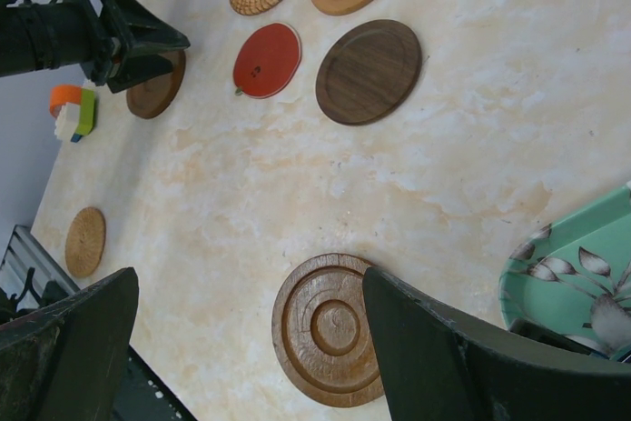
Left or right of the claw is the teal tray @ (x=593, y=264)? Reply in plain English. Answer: For alignment with the teal tray @ (x=593, y=264), the direction of travel is right.
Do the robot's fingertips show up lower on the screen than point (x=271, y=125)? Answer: Yes.
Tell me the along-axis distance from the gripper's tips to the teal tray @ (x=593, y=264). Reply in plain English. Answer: To be level with the teal tray @ (x=593, y=264), the gripper must still advance 36mm.
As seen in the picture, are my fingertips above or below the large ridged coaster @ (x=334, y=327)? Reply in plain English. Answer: In the picture, the fingertips are above the large ridged coaster @ (x=334, y=327).
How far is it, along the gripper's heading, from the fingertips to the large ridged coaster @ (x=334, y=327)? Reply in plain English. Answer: The forward distance from the fingertips along the gripper's pointing direction to the large ridged coaster @ (x=334, y=327) is 48mm.
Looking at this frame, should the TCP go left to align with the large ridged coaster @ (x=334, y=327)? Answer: no
